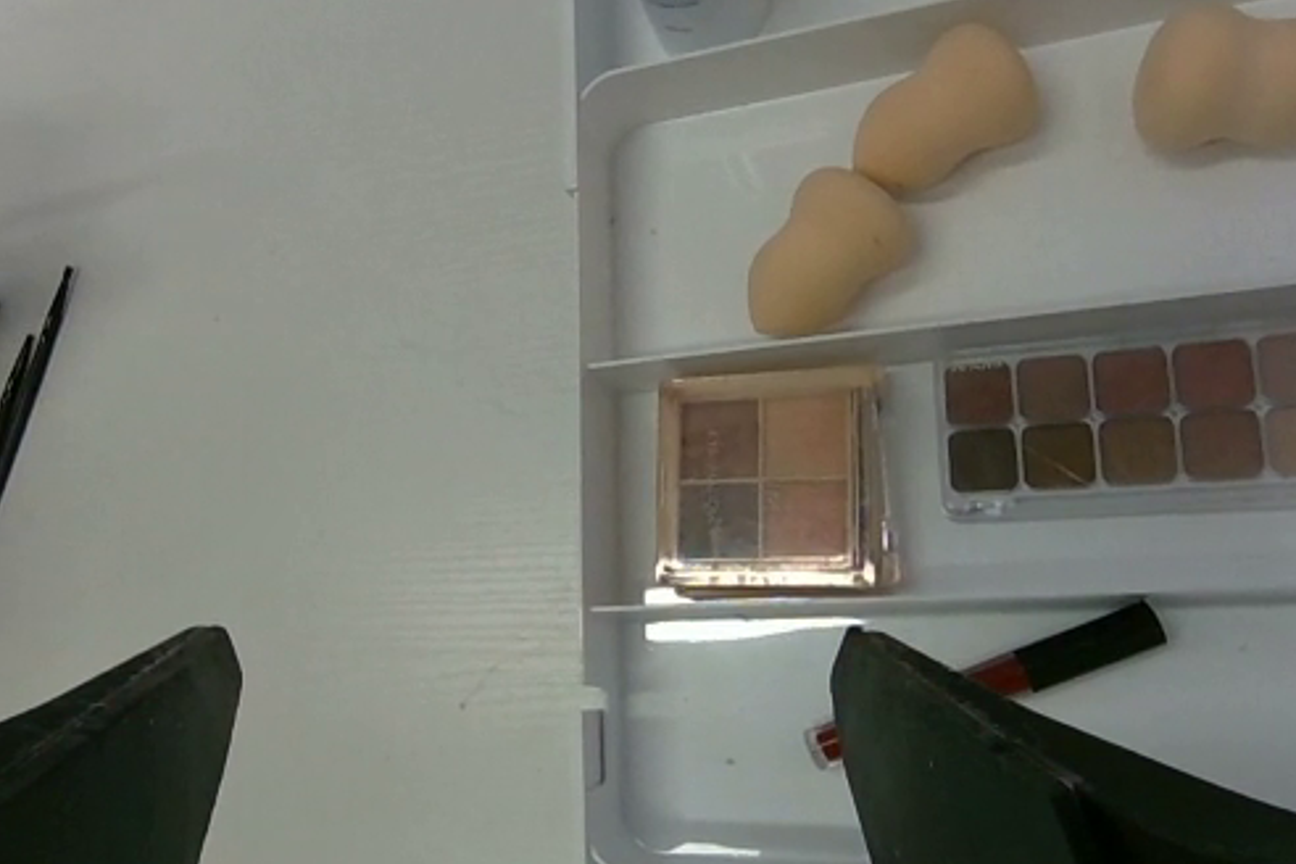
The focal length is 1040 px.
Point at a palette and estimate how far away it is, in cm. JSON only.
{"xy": [1207, 422], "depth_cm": 29.1}
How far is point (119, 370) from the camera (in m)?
0.465
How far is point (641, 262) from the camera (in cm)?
37.2
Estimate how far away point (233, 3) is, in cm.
47.5
